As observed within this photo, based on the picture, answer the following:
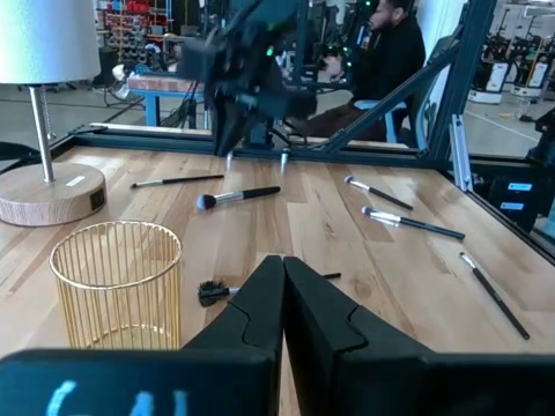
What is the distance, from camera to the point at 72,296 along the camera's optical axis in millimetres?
203

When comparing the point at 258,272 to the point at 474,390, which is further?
the point at 258,272

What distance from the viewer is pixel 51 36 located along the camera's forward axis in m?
0.371

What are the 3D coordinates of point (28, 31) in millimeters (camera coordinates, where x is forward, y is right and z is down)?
(357, -249, -176)

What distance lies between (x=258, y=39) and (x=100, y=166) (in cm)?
39.3

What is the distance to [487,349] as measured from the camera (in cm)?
32.1

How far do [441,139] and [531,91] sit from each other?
3702 mm

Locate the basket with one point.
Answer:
[115,283]

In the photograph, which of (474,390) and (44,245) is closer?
(474,390)

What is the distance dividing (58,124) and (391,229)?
119.07 inches

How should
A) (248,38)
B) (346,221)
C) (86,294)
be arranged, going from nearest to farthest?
(86,294), (248,38), (346,221)

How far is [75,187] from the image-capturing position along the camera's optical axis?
0.470 m

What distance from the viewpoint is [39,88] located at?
0.399 meters

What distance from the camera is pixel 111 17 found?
3.214 m

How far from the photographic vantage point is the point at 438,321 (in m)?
0.349

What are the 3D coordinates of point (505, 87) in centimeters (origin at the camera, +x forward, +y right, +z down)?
(370.2, 217.0, -115.1)

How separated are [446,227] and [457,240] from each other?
40 millimetres

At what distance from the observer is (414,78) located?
0.719m
